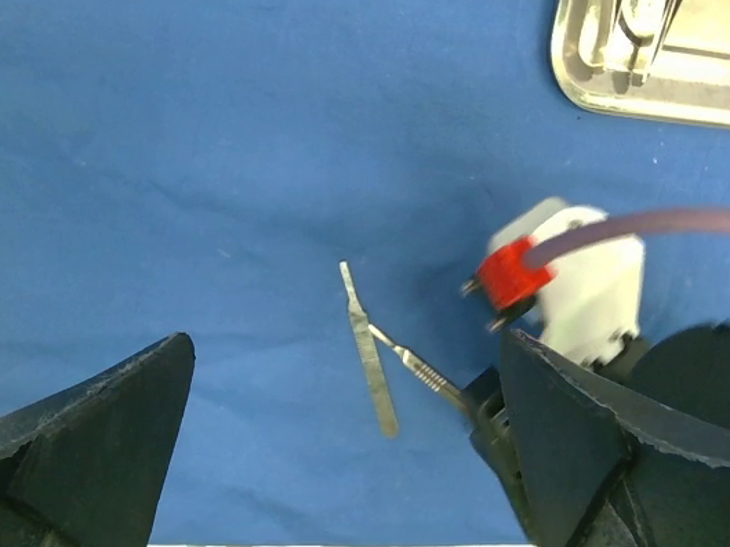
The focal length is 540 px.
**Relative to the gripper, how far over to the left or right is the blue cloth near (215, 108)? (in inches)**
2.6 in to the left

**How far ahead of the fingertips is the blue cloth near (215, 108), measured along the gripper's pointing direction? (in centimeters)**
14.0 cm

